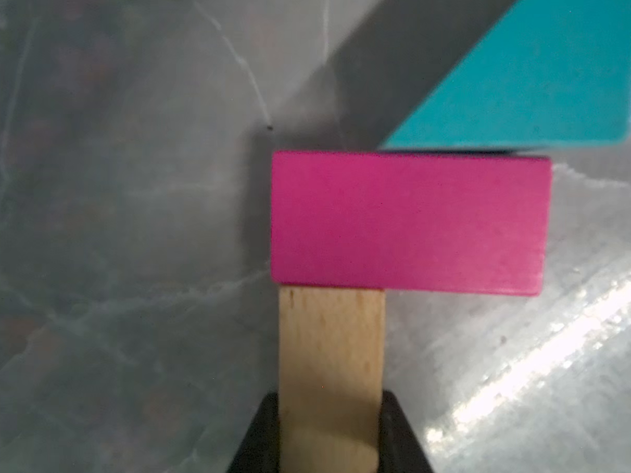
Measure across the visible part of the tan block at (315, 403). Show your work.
Physical size ≈ 2.4 cm
Edges: (278, 403), (381, 404)
Size in pixels = √((381 - 278)² + (404 - 403)²) = 103 px
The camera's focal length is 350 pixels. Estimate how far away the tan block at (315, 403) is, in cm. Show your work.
Depth = focal length × physical size / size in pixels = 350 × 2.4 / 103 = 8.2 cm
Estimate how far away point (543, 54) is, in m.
0.062
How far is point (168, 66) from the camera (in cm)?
9.3
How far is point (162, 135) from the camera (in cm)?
9.5
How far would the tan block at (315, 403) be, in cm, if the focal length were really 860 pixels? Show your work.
Depth = focal length × physical size / size in pixels = 860 × 2.4 / 103 = 20.0 cm
